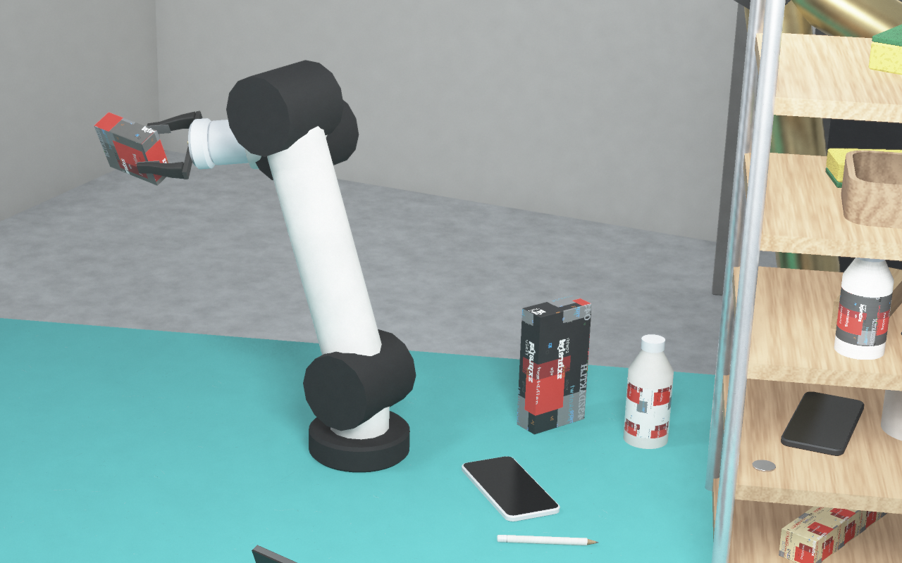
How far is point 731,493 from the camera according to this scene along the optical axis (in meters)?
1.767

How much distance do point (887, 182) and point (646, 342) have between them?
0.454m

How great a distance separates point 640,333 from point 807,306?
2.351 m

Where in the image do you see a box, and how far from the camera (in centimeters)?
[553,364], 220.2 centimeters

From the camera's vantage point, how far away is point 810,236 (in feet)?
5.477

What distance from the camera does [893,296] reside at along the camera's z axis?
1.847 meters

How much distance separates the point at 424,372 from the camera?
239.8 cm

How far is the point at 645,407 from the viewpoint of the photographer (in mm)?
2173

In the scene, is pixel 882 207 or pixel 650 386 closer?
pixel 882 207

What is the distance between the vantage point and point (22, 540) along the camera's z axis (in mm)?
1927

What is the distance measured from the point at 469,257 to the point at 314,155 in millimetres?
2659

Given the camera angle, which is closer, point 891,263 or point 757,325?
point 757,325

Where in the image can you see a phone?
(823, 424)

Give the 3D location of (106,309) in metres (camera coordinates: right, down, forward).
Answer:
(-0.869, 0.070, 4.267)

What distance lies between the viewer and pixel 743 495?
1775mm

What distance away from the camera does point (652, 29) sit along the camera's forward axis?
475.8 centimetres

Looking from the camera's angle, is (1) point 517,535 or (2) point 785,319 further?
(1) point 517,535

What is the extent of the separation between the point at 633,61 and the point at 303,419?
278.4 cm

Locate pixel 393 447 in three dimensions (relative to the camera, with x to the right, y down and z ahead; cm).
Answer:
(-7.2, 20.8, 211.1)
